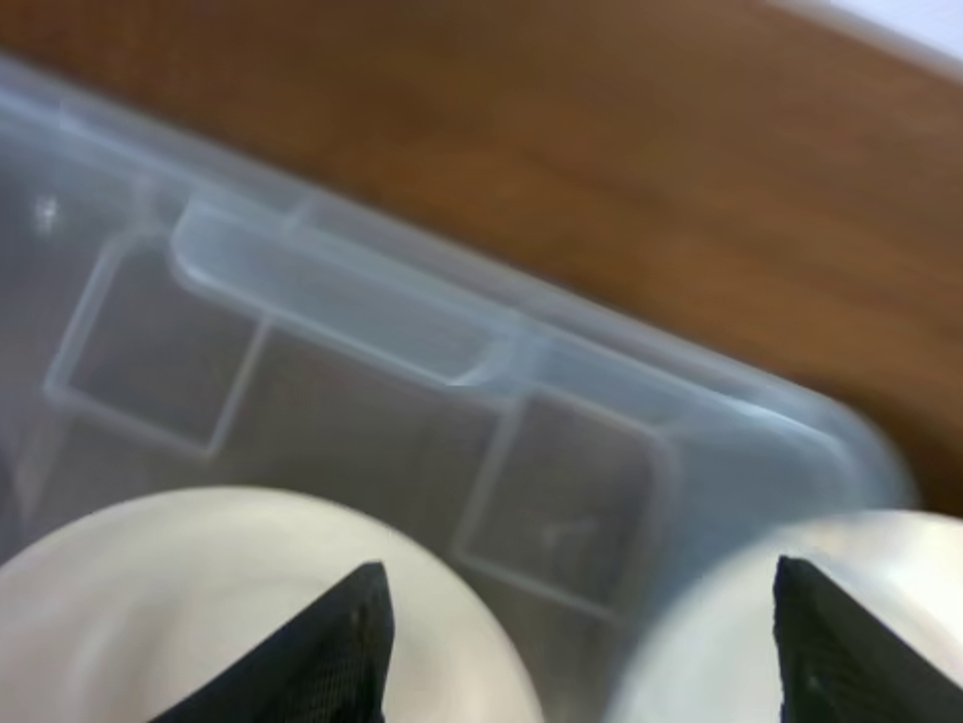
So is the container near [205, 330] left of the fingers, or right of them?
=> left
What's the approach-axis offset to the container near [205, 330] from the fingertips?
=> 0.171 metres
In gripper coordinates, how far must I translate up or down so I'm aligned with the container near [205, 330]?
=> down: 0.027 metres
